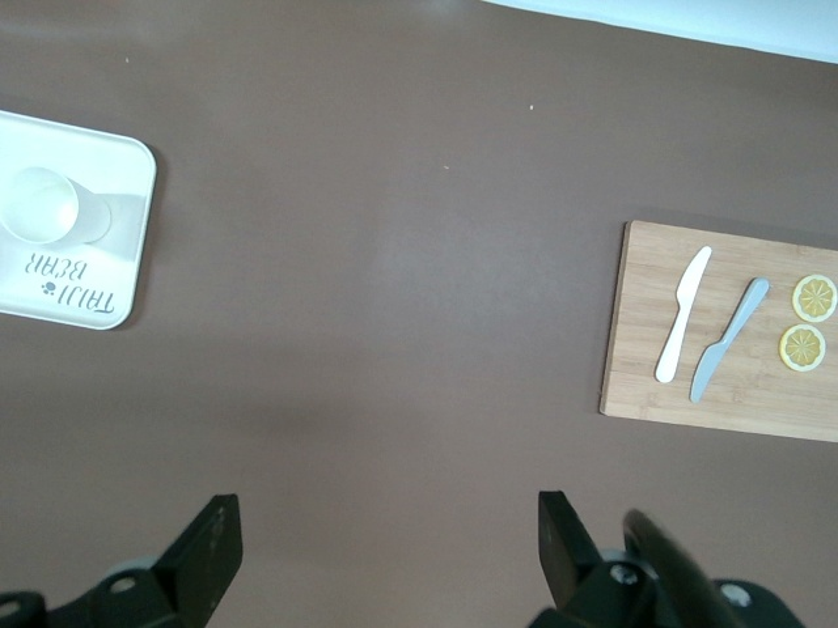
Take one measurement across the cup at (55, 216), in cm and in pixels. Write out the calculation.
Actual size: about 7.1 cm
Edges: (55, 173), (55, 241)
Size in pixels = 241 - 173 = 68 px
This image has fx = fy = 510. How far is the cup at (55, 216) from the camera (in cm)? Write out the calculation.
Distance from the camera = focal length * actual size / size in pixels = 510 * 7.1 / 68 = 53.2 cm
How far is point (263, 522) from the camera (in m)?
0.599
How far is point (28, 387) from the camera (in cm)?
57.7
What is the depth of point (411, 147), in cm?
59.8
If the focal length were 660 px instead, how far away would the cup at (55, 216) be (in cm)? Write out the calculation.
Distance from the camera = focal length * actual size / size in pixels = 660 * 7.1 / 68 = 68.9 cm
